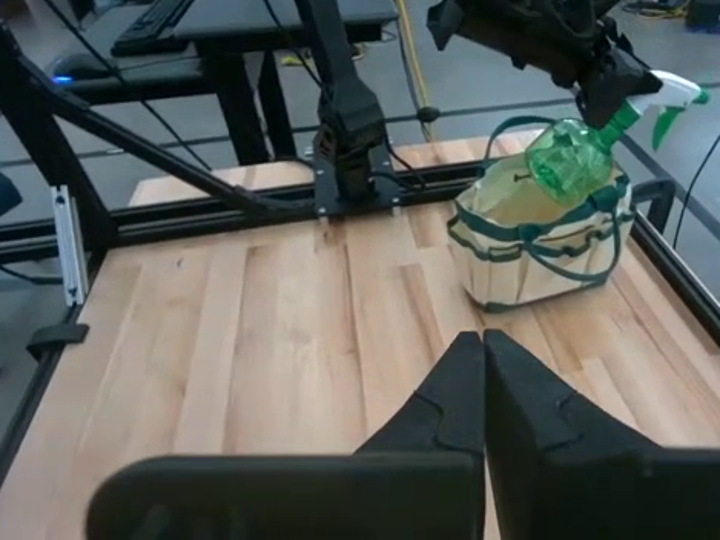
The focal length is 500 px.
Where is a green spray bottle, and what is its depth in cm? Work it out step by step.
Location: (568, 155)
Edges: (538, 183), (686, 79)
Size in pixels = √((686 - 538)² + (183 - 79)²) = 181 px
Real size ≈ 16.9 cm
Depth = focal length · real size / size in pixels = 500 · 16.9 / 181 = 46.7 cm
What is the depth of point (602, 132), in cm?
50.4
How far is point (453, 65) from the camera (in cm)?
348.4
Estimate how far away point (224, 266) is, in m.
0.668
